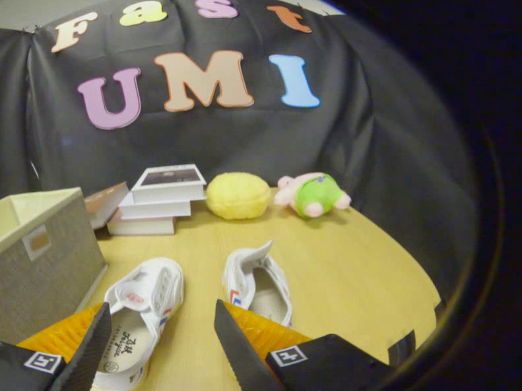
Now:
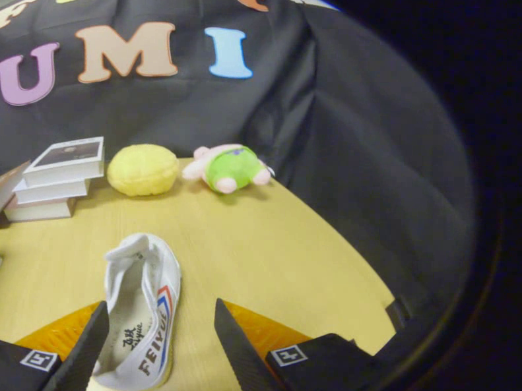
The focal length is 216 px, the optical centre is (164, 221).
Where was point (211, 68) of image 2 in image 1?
[283, 98]
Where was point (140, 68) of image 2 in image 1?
[220, 99]
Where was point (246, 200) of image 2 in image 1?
[328, 224]
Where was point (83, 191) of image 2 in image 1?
[187, 211]
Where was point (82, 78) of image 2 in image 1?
[168, 106]
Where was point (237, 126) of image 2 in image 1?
[314, 156]
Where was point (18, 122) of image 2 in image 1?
[107, 145]
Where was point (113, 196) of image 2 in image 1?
[211, 219]
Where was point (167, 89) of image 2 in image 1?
[246, 119]
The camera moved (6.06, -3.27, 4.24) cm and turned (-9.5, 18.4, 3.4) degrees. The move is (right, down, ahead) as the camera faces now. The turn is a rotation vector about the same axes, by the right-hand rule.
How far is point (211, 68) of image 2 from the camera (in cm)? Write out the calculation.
Same point in image 1: (283, 98)
Lens distortion: too large to triangulate
Depth by eye: about 62.0 cm
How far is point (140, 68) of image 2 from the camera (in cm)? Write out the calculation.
Same point in image 1: (220, 99)
Lens distortion: too large to triangulate
Depth by eye: about 61.3 cm
